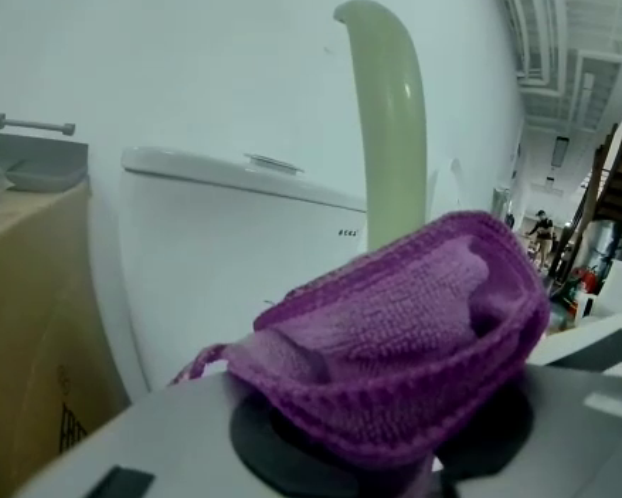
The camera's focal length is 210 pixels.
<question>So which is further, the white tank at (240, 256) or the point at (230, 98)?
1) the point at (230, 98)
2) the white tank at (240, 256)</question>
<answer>1)</answer>
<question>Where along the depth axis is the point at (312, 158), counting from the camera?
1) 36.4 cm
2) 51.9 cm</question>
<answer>2)</answer>
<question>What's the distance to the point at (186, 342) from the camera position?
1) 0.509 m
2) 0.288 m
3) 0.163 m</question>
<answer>2)</answer>
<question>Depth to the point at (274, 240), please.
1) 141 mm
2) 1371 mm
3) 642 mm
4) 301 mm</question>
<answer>4)</answer>
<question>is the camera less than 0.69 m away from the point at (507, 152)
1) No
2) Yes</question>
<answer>1)</answer>
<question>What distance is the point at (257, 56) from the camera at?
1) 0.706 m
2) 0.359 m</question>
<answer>2)</answer>
